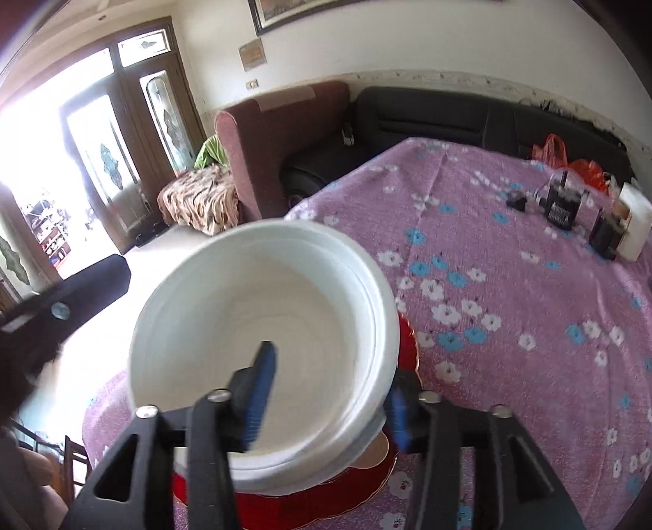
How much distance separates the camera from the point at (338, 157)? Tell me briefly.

About 4.2 ft.

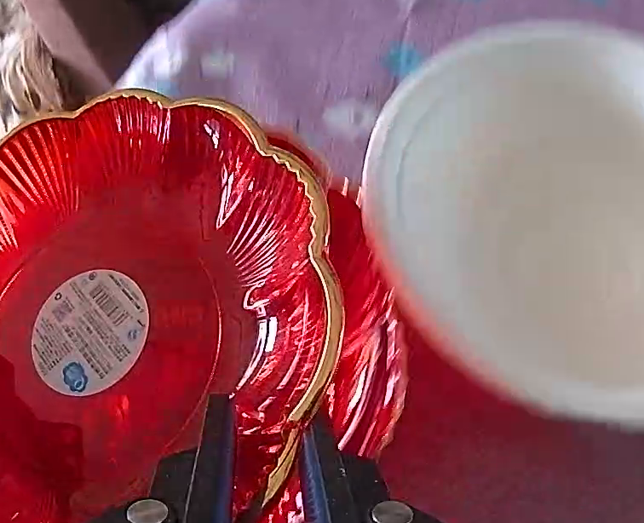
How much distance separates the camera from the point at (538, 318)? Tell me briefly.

About 0.6 ft.

